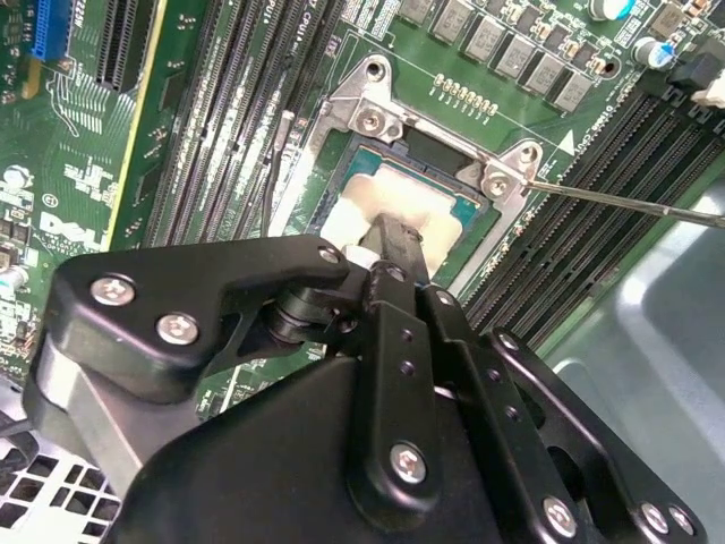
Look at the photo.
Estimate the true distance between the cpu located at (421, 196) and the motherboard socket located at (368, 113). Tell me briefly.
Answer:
It comes to 3.2 centimeters.
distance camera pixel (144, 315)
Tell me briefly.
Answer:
Looks like 6.7 centimeters.
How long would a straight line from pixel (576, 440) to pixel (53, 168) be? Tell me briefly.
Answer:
~17.6 centimeters
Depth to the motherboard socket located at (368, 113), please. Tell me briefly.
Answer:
Estimated at 13.7 centimeters.
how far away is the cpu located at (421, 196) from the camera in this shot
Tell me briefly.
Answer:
About 14.9 centimeters.
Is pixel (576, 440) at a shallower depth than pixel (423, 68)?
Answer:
yes
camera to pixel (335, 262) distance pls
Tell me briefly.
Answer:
Depth: 11.2 centimeters.
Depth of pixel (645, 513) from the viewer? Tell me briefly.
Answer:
Close to 8.1 centimeters.
